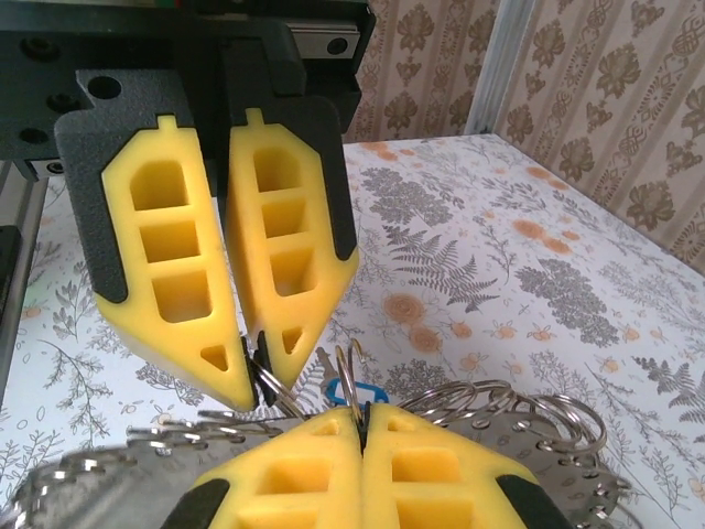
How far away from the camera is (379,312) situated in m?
0.41

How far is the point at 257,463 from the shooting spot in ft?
0.22

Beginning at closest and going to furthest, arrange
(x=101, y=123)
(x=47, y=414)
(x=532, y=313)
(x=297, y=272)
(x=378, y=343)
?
(x=101, y=123) → (x=297, y=272) → (x=47, y=414) → (x=378, y=343) → (x=532, y=313)

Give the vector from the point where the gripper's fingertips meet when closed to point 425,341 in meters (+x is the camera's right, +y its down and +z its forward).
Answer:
(0.062, 0.033, 0.292)

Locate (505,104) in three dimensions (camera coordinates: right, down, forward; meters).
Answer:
(0.285, -0.305, 0.817)

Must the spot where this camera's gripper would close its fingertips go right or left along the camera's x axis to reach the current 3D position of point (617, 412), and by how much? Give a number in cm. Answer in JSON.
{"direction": "right", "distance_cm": 21.3}

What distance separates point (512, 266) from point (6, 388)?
0.47 meters

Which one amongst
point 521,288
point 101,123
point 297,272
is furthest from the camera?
point 521,288

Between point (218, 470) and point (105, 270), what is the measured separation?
4.6 centimetres

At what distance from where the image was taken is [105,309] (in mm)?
85

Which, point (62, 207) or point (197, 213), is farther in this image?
point (62, 207)

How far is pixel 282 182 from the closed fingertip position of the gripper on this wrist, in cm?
6.2

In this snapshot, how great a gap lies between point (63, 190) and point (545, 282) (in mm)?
566

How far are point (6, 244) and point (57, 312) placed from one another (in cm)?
11.0

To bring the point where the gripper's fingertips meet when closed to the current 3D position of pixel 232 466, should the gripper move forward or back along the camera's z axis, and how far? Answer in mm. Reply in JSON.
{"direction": "back", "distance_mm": 27}

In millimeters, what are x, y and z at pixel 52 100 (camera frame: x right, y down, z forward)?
(-71, -38, 99)

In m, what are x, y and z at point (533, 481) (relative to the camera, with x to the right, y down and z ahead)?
(0.026, 0.031, 0.061)

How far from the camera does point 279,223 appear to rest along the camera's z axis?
10.5 cm

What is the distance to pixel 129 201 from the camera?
0.09 m

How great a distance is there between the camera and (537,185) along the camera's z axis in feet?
2.13

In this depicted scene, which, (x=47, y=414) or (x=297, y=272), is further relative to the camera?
(x=47, y=414)

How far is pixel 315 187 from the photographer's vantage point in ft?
0.34

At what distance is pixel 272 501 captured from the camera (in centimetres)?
5.8

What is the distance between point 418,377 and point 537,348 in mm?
122

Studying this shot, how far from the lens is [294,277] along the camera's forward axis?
109mm

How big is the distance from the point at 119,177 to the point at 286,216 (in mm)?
36

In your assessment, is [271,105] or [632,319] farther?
[632,319]
